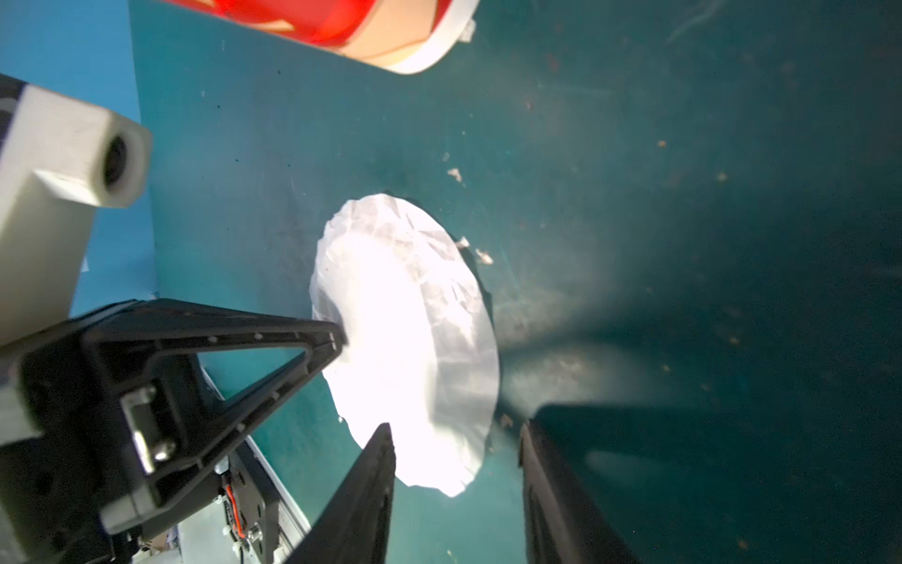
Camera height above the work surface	0.085 m
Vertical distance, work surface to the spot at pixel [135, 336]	0.069 m
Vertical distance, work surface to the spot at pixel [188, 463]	0.060 m
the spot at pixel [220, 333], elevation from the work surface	0.047 m
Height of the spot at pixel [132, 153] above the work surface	0.062 m
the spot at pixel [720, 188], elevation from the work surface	0.000 m
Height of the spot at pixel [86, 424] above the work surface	0.081 m
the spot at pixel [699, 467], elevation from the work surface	0.000 m
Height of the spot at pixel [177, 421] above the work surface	0.061 m
